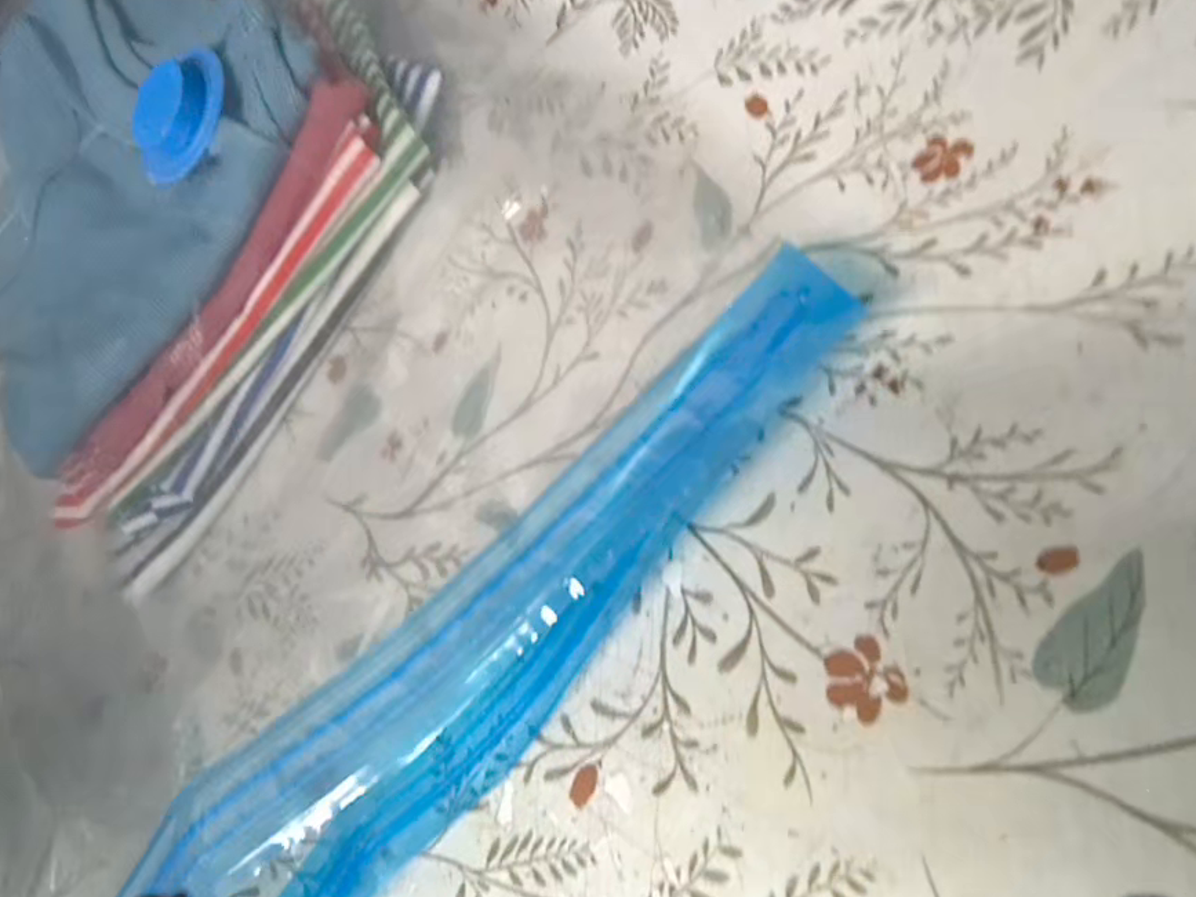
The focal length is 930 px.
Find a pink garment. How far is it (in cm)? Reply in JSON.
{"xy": [337, 104], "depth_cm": 33.1}
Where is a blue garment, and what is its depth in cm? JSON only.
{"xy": [108, 253], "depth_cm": 36.2}
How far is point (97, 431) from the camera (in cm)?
34.6
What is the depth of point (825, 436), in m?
0.235
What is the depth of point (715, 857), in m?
0.218
